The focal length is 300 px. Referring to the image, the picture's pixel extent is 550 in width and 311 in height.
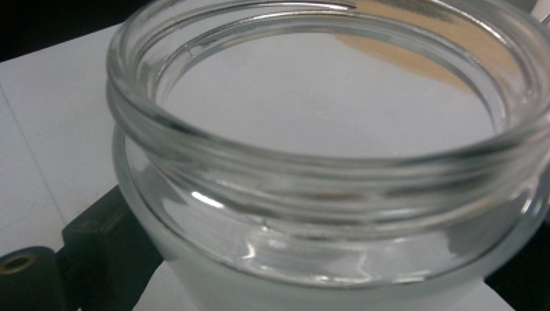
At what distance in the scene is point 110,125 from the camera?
25.5 cm

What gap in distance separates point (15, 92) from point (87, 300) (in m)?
0.32

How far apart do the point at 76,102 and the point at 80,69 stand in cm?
6.1

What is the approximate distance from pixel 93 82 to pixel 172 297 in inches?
9.62

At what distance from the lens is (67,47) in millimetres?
350

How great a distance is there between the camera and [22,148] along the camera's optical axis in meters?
0.24

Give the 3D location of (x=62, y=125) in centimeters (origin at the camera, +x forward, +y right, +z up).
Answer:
(25.7, -18.3, 2.6)

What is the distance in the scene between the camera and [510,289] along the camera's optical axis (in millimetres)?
72

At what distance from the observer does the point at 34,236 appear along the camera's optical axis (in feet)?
0.60

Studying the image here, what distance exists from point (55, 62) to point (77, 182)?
0.20 meters

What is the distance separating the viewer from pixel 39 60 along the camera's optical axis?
0.33 meters

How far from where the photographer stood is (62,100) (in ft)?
0.92

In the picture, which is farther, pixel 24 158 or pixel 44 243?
pixel 24 158

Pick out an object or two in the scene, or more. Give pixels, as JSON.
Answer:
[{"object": "clear glass jar", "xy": [333, 152]}]

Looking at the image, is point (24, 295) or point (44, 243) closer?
point (24, 295)

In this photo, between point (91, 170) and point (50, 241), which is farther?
point (91, 170)

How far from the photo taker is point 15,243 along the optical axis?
0.18 metres

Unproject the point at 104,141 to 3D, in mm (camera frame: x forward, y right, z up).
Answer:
(242, -138, 11)
